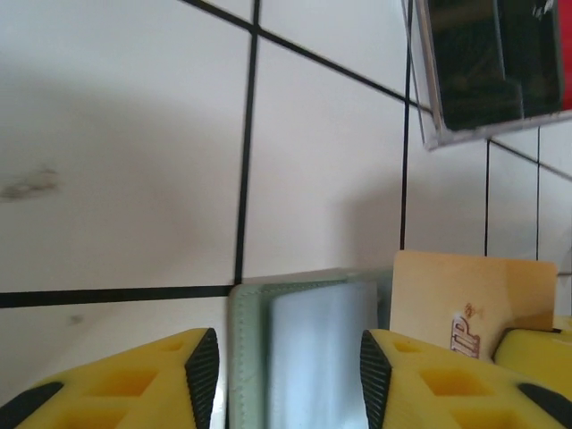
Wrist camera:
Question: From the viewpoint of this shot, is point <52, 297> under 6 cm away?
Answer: nope

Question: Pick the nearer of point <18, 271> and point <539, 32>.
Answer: point <18, 271>

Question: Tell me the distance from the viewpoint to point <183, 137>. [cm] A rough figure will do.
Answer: roughly 12 cm

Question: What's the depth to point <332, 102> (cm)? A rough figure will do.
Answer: roughly 16 cm

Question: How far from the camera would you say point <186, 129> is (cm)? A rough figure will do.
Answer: roughly 12 cm

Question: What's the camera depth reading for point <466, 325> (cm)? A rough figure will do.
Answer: roughly 13 cm

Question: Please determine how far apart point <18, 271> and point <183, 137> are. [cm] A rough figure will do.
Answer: roughly 6 cm

